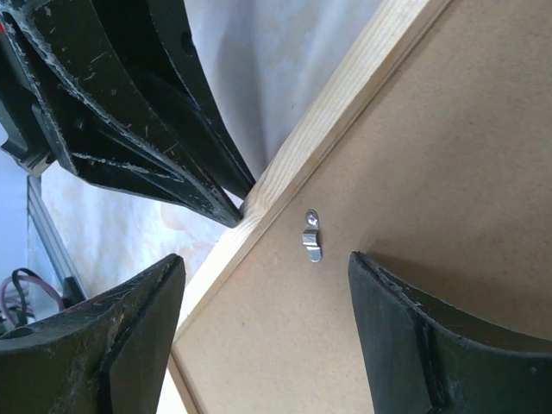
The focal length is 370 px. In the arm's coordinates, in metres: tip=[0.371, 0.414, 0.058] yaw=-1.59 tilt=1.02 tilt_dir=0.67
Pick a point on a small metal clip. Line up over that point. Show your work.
Small metal clip: pixel (310, 235)
Where the gripper would land: (309, 249)
Offset right in the picture ≈ 0.002 m
Offset up in the picture ≈ 0.007 m
Picture right, in the arm's axes = (cos(yaw), sin(yaw)) = (cos(-1.59), sin(-1.59)) = (-0.019, -1.000)
Picture up, in the arm's axes = (-sin(yaw), cos(yaw)) = (1.000, -0.019)
Move = offset right * picture right + offset up * picture up = 0.002 * (-0.019, -1.000) + 0.007 * (1.000, -0.019) = (0.007, -0.002) m
Goal = tip + move = (0.371, 0.414) + (0.007, -0.002) = (0.378, 0.412) m
Length of the move = sqrt(0.007^2 + (-0.002)^2) = 0.007 m
Already lined up (within 0.02 m)? 0.007 < 0.02, so yes
